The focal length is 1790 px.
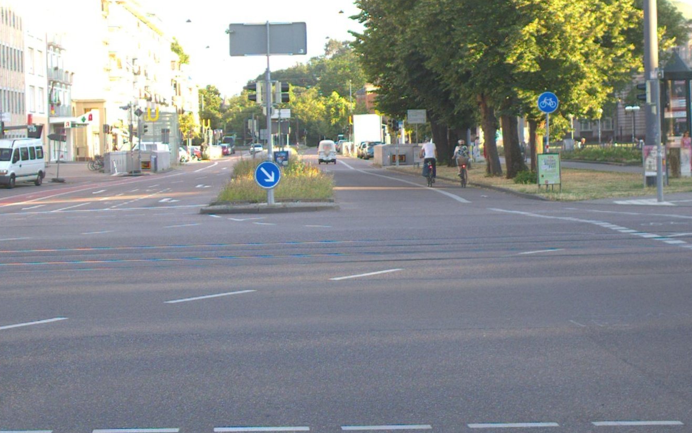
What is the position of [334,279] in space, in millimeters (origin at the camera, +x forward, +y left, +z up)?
(20083, 130, -695)

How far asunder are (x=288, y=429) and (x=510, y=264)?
11.6 metres

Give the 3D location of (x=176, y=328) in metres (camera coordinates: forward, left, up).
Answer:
(15.33, 1.45, -0.95)

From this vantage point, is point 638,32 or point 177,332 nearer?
point 177,332

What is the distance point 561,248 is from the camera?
24.0 m

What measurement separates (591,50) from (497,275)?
3885 cm

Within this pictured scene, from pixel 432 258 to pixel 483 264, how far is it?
150cm

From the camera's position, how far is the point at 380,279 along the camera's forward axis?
1989 cm

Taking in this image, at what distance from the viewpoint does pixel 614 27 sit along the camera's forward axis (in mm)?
59220

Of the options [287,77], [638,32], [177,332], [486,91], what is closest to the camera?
[177,332]

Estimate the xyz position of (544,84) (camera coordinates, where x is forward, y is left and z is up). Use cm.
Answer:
(5984, -663, 438)

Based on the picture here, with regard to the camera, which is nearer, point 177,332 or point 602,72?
point 177,332

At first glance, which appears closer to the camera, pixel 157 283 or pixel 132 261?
pixel 157 283

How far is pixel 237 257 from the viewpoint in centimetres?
2405

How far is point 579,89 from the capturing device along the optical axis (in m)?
58.8

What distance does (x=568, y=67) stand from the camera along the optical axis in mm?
59125

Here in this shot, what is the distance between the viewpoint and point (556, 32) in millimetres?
56311

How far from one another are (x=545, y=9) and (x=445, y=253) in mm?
34674

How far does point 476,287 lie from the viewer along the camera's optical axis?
18.9 m

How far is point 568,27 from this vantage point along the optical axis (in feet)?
188

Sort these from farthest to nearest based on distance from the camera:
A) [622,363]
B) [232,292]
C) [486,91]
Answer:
[486,91] > [232,292] > [622,363]

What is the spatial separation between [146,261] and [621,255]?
6242 mm

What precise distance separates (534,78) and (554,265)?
38.5m
